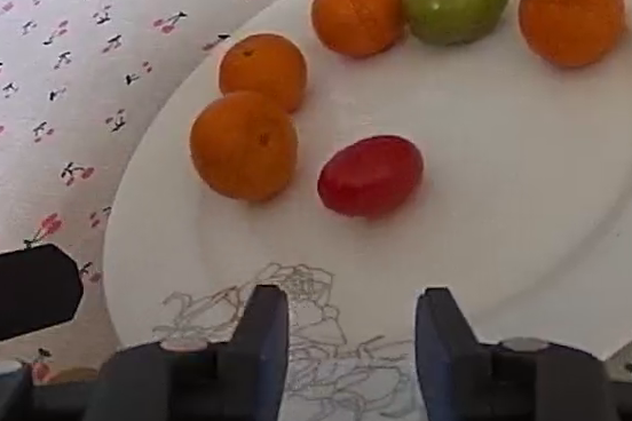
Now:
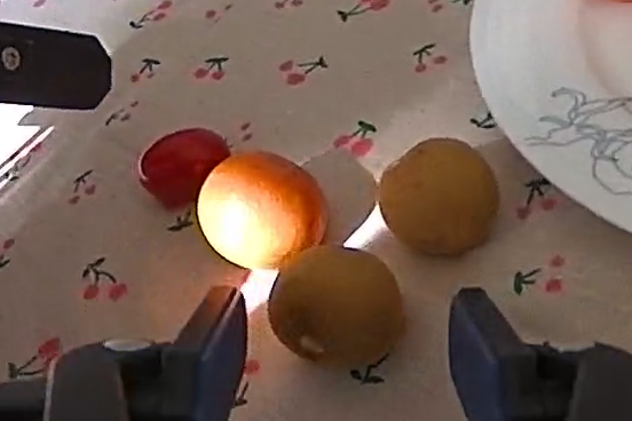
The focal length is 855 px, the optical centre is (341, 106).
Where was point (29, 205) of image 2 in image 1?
out of view
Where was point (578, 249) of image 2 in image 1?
out of view
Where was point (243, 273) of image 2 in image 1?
out of view
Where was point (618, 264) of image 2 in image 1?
out of view
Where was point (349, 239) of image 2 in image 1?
out of view
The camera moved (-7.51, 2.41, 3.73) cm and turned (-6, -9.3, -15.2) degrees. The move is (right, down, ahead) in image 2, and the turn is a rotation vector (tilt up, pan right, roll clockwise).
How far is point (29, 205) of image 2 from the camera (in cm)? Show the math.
Same point in image 1: out of view, so can't triangulate
Depth by eye ~ 26.0 cm
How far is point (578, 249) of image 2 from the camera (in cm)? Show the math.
Same point in image 1: out of view, so can't triangulate
Depth by eye ~ 18.7 cm
